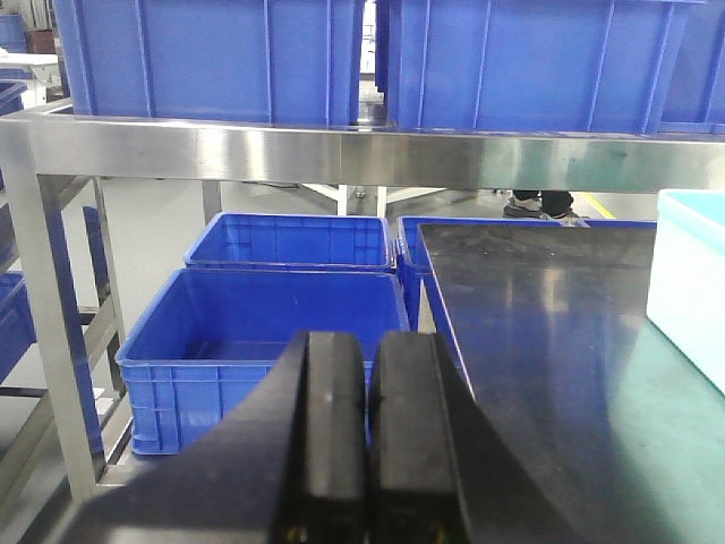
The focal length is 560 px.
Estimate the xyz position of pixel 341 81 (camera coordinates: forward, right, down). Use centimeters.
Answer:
(62.1, -1.0, -18.4)

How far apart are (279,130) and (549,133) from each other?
30.9 centimetres

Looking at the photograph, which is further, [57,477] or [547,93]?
[57,477]

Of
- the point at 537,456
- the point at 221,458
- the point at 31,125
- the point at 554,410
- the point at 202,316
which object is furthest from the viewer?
the point at 202,316

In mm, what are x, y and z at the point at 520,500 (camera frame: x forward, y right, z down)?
(70, 21, 32)

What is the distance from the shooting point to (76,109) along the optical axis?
63.8 centimetres

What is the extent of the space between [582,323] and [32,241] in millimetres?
586

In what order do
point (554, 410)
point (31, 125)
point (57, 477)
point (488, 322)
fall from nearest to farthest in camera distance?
point (554, 410) < point (488, 322) < point (31, 125) < point (57, 477)

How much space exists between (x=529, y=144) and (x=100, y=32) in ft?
1.573

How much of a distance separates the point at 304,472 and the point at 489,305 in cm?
39.6

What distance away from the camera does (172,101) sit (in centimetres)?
63.1

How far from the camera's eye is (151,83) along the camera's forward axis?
62.2 cm

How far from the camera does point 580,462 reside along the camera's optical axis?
0.966ft

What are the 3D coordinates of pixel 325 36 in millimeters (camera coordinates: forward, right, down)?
(604, -27, -226)

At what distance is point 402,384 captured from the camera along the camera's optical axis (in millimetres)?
97

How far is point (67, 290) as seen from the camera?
68.6cm

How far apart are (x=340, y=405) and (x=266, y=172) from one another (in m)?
0.542

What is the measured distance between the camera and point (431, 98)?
644 millimetres

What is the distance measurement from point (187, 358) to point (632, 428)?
0.850 meters

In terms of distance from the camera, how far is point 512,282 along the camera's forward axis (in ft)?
1.634

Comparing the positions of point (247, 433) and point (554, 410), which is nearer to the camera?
point (247, 433)

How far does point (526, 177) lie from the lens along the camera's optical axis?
62.3 cm

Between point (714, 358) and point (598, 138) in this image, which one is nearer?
point (714, 358)
